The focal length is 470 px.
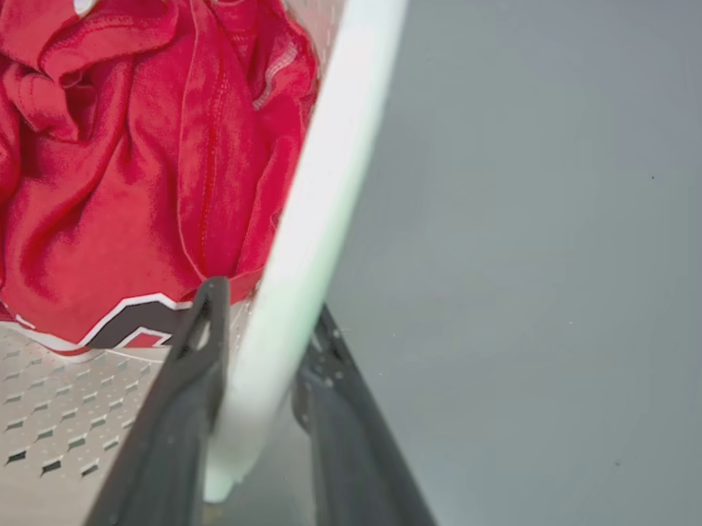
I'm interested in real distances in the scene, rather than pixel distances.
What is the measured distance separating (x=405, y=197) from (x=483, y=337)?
11.7 cm

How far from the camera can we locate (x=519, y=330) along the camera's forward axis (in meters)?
0.371

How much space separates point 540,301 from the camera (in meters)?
0.376

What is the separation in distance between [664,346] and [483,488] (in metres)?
0.168

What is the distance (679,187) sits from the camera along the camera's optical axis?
0.400m

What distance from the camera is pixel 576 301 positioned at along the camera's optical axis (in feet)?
1.244

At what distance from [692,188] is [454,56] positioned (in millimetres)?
203

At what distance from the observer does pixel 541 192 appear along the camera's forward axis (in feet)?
1.266

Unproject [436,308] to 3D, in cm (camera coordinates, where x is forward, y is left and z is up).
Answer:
(36.3, -6.0, -3.3)

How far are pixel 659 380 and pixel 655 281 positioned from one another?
72 mm

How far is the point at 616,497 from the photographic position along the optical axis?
1.213 feet

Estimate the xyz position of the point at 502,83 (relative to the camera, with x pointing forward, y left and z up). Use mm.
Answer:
(393, -115, 140)

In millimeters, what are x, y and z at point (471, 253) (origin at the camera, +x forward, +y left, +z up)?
(371, -86, 8)

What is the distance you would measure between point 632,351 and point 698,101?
203 millimetres

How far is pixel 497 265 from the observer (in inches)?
14.71

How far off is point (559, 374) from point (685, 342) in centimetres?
9.7

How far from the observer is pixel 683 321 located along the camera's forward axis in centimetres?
39.0

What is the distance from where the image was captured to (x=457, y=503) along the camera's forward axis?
0.351 m
